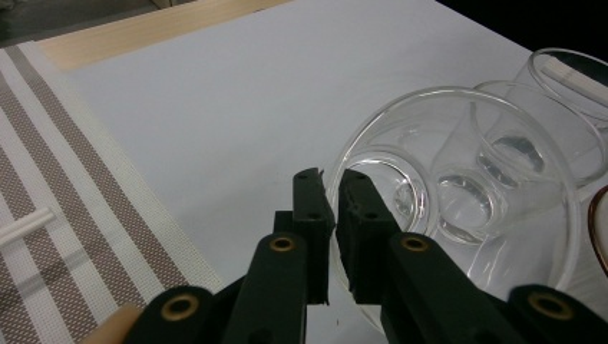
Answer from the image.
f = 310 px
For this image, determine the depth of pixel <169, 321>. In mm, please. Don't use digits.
fifty-three millimetres
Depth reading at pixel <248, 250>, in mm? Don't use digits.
one hundred ninety-two millimetres
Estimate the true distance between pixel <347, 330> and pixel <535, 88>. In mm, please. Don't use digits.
one hundred eighty-one millimetres
